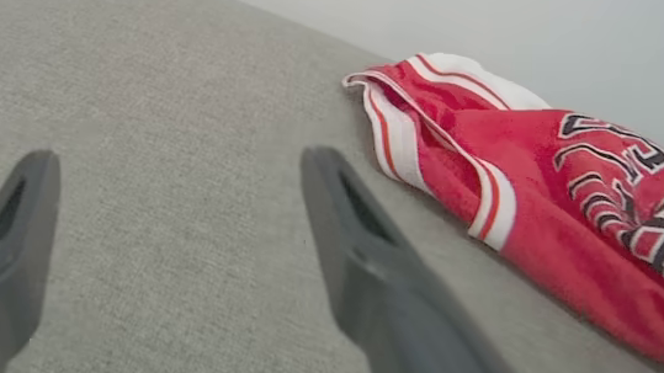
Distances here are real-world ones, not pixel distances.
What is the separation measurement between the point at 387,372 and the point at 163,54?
33.5 centimetres

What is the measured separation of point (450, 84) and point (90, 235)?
0.922 feet

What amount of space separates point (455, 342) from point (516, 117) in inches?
13.99

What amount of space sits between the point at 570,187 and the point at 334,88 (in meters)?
0.151

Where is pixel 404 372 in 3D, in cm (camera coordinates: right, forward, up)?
(0.7, 7.6, -2.0)

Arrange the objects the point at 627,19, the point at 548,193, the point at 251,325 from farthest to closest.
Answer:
the point at 627,19
the point at 548,193
the point at 251,325

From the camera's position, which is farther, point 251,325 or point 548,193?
point 548,193

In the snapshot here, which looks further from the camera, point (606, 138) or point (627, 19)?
point (627, 19)

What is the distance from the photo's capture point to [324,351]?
0.261m

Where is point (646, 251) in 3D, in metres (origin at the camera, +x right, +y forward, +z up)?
(0.136, 0.315, -0.026)

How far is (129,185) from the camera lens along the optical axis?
11.08 inches

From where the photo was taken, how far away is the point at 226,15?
459mm

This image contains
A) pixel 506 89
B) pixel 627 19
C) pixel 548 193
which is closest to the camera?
pixel 548 193

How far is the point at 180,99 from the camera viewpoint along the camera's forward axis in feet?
1.136

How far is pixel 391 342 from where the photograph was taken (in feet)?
0.259

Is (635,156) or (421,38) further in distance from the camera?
(421,38)

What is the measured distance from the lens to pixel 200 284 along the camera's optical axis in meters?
0.258

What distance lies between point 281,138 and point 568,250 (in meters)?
0.148

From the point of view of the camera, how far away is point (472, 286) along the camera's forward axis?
0.319 m

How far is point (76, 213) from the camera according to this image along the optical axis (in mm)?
258

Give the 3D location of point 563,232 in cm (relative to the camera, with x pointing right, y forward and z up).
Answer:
(10.6, 32.5, -1.9)

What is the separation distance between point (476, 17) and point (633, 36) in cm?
14.7

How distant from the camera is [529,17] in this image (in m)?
0.645
